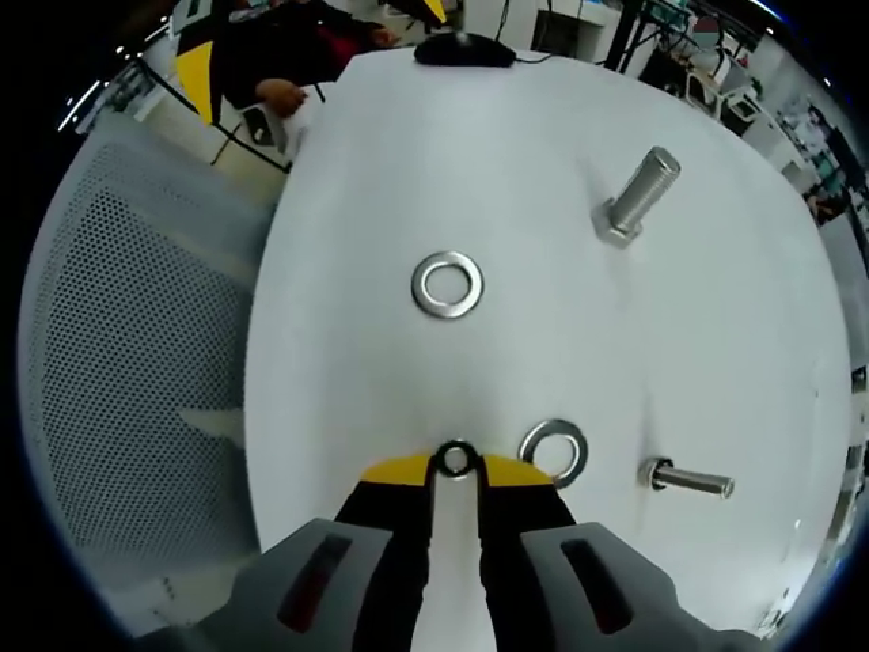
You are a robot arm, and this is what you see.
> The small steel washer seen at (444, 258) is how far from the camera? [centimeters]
14.8 centimeters
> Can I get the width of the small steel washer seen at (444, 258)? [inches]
1.4 inches
